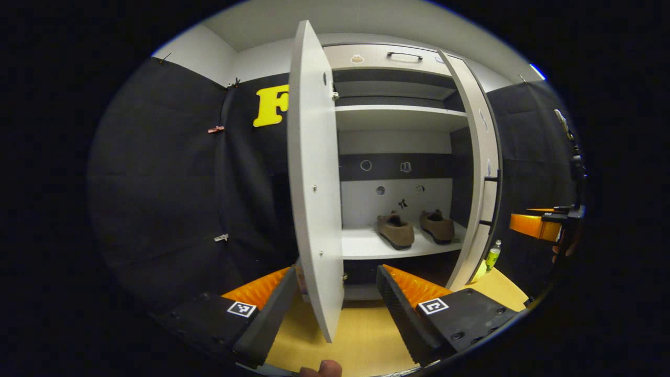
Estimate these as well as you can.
From the camera's point of view, which is nearer: point (275, 227) or point (368, 234)? point (368, 234)
From the camera's point of view, which is nearer: point (417, 229) or point (371, 212)? point (417, 229)
From the camera's point of view, which is nearer: point (288, 258) or point (399, 296)? point (399, 296)
Estimate how far point (371, 240) lies from point (368, 234) in the physical scene. Measure in inches. 2.1
How far back from the lens is point (371, 240), in inches? 20.0
Estimate the true distance between point (275, 227) and point (417, 229). Measure in inches. 29.2
